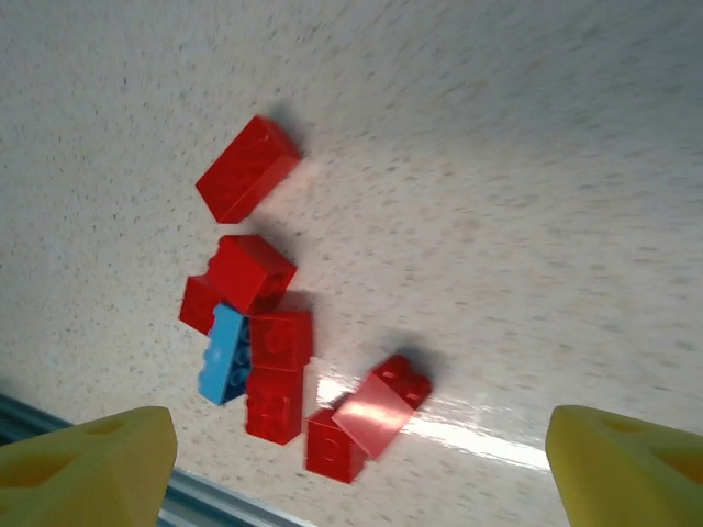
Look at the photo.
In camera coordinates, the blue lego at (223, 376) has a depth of 262 millimeters.
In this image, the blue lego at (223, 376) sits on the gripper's left.
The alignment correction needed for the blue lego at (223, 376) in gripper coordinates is 81 millimeters left and 103 millimeters down.
